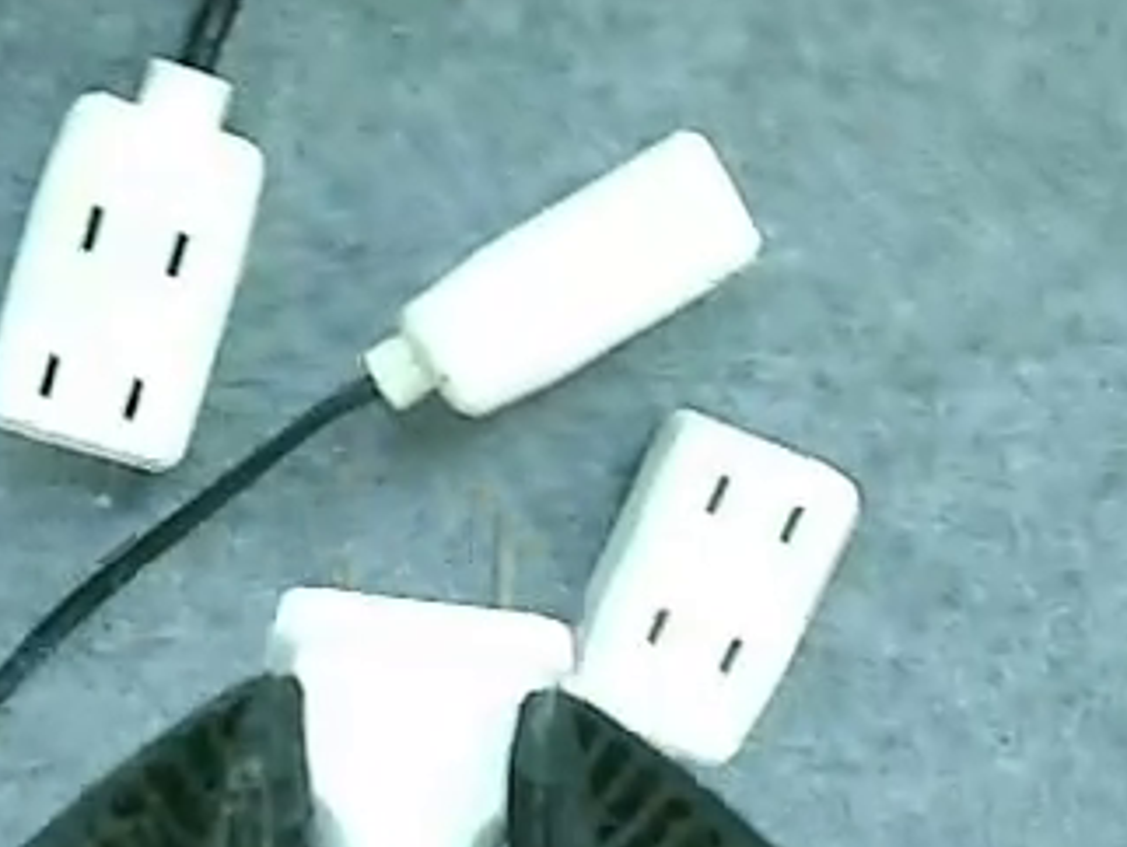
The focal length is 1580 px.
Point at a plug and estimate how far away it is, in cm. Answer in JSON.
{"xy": [404, 677], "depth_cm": 13.3}
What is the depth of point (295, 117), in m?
0.242
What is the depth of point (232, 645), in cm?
24.9
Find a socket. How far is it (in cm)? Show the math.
Location: (719, 575)
Edge pixels: (612, 539), (803, 635)
Size in pixels = √((803 − 612)² + (635 − 539)²) = 214 px
Physical size ≈ 3.2 cm
Depth = focal length × physical size / size in pixels = 1580 × 3.2 / 214 = 23.6 cm
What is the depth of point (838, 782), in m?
0.259
